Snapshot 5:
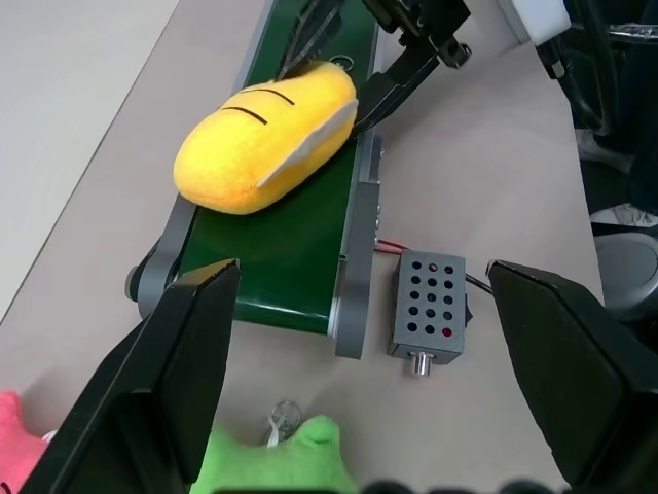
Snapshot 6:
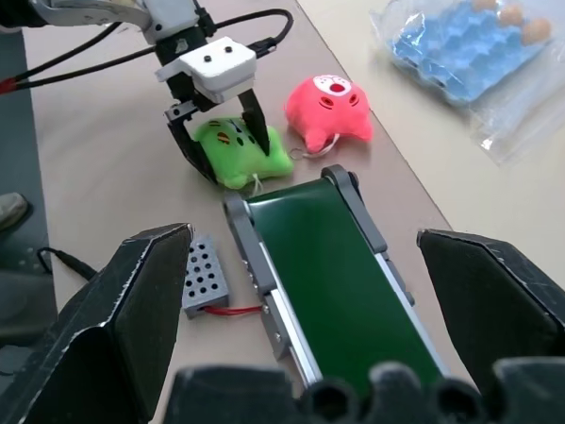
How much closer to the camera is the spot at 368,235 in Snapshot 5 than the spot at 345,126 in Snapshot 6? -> 19.5 centimeters
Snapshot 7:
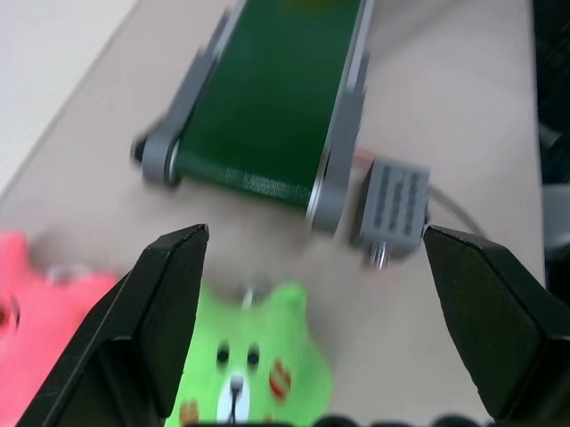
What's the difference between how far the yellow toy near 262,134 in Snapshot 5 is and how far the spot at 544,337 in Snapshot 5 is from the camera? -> 10.8 centimeters
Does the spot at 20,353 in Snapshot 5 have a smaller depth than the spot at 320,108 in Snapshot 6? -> yep
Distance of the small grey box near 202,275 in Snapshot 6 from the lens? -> 30.7 centimeters
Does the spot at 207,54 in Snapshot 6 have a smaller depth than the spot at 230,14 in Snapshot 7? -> nope
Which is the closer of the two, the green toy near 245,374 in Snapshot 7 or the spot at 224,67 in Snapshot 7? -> the green toy near 245,374 in Snapshot 7
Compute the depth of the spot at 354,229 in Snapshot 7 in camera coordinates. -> 25.2 centimeters
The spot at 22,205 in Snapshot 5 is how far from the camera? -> 30.1 centimeters
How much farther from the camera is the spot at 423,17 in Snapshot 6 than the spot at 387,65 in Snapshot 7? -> 21.7 centimeters
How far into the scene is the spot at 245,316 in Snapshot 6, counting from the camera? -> 32.1 centimeters
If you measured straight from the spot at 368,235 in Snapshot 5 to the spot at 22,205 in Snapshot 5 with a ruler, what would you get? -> 26.6 centimeters
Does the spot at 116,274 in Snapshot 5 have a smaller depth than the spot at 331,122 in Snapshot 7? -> nope
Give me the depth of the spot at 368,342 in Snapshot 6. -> 25.9 centimeters
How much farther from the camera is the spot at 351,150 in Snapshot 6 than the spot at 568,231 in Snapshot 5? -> 14.8 centimeters
